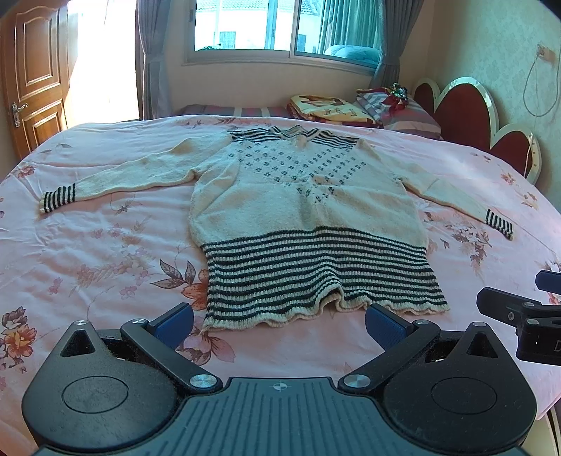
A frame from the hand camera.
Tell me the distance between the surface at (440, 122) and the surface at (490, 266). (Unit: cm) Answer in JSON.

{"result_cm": 178.2}

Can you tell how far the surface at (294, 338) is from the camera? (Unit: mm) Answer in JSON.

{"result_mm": 236}

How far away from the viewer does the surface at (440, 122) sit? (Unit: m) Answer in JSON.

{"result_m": 1.578}

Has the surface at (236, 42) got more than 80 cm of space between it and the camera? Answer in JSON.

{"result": true}

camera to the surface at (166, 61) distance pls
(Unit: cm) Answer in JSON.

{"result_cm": 148.9}

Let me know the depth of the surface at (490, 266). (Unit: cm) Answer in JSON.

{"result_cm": 34.2}

